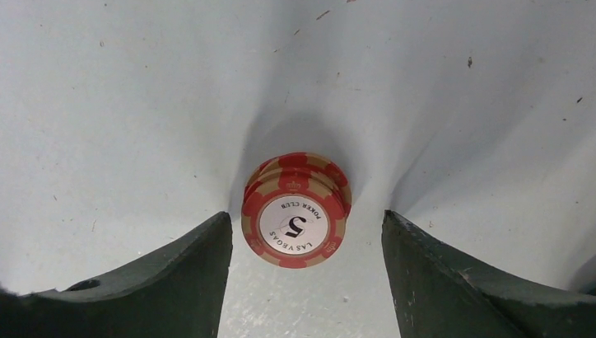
**Question:** Pixel (271, 227) is how far from the camera? A rough figure will do.
**Answer:** 135 millimetres.

**Question:** Which is nearer to us in this shot, pixel (283, 324) or pixel (116, 103)?
**Answer:** Pixel (116, 103).

**Question:** Give me the range from the camera to pixel (54, 25). A rough figure will do.
**Answer:** 128 millimetres.

**Question:** What's the camera's distance to pixel (559, 20)? A rough figure will do.
**Answer:** 116 millimetres.

**Question:** From the camera's viewpoint, is pixel (578, 284) closer in than pixel (567, 95)? True or false?
**Answer:** False.

